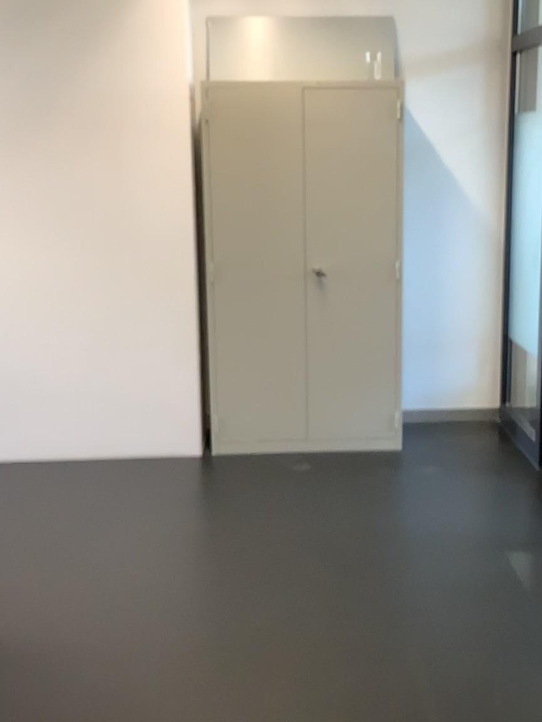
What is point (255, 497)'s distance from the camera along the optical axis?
4.70 meters

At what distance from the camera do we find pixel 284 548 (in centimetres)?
408

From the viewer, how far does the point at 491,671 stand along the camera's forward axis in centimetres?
309

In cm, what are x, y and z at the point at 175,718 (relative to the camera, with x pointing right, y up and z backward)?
(-26, -100, -290)

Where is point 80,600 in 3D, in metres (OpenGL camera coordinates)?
(-0.67, -0.84, -3.65)

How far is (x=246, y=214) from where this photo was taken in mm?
4990

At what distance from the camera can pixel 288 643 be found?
3.31 meters

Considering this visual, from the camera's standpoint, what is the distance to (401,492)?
4741 mm

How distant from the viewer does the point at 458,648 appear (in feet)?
10.7

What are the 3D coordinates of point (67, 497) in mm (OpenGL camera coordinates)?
(-924, -617, -4701)

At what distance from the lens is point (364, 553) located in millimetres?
4020

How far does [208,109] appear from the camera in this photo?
4.98 m
